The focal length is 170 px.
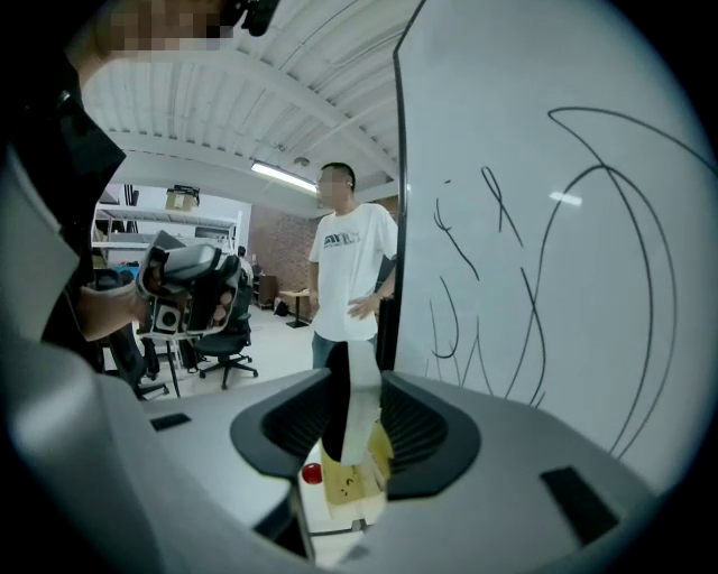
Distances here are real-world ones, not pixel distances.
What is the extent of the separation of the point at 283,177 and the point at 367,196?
1.415 meters

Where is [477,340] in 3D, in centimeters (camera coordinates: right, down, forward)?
(8.2, 3.7, 10.0)

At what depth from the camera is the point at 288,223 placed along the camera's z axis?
4415mm

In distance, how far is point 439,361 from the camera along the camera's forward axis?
0.135 m

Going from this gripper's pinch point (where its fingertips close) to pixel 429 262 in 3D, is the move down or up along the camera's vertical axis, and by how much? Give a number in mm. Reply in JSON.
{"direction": "up", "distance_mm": 76}

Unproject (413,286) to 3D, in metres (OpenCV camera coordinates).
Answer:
(0.062, 0.000, 0.184)

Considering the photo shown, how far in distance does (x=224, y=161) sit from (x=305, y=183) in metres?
1.288

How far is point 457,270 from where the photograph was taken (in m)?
0.122

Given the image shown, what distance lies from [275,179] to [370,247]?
264.9 cm

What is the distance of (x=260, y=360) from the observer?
1.990 meters

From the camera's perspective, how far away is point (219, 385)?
1315mm

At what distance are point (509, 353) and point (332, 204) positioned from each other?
3.028 feet

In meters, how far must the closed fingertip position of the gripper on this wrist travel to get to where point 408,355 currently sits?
0.106

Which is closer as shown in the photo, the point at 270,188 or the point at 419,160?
the point at 419,160

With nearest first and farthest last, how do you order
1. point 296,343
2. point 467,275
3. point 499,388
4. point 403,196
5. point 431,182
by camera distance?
1. point 499,388
2. point 467,275
3. point 431,182
4. point 403,196
5. point 296,343

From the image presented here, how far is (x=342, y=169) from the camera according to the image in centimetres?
77.0

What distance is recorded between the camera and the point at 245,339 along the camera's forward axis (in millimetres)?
1605

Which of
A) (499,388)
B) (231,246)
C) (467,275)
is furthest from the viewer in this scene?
(231,246)

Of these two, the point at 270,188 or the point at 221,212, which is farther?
the point at 221,212

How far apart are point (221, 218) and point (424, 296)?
273.4cm

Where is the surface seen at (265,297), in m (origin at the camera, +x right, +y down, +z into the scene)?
(-2.786, 0.337, 4.716)

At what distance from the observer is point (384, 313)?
0.233 m

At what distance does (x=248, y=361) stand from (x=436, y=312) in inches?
96.00

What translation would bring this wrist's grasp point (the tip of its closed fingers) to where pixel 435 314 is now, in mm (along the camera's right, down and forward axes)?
(78, -27, 39)

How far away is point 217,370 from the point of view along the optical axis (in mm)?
1524

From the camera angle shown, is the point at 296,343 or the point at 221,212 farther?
the point at 221,212

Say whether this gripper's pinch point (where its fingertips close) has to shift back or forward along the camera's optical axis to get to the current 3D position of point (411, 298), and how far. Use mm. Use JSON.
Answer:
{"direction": "forward", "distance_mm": 81}
